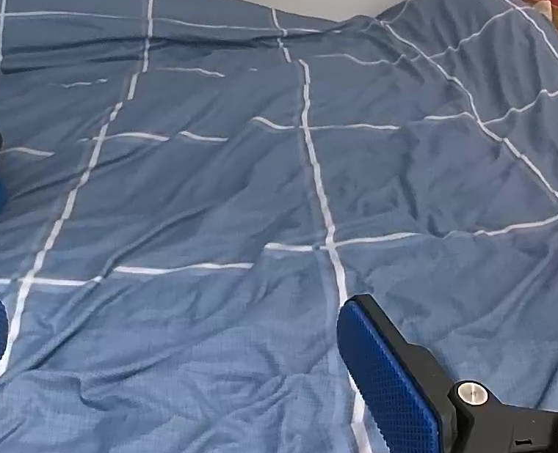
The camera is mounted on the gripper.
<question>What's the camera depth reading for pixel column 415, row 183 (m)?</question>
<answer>0.558 metres</answer>
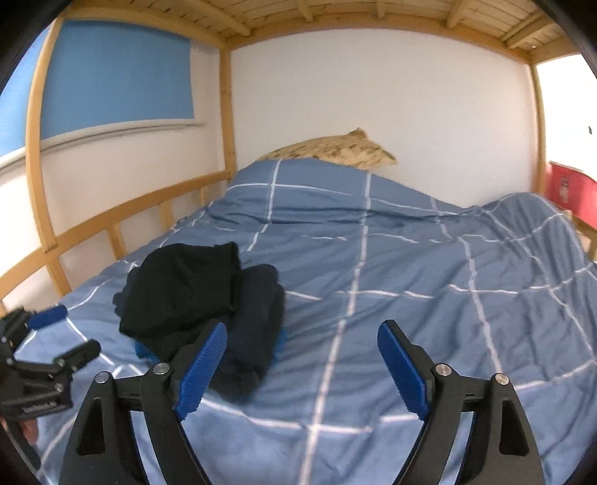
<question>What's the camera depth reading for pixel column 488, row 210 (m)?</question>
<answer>0.830 metres</answer>
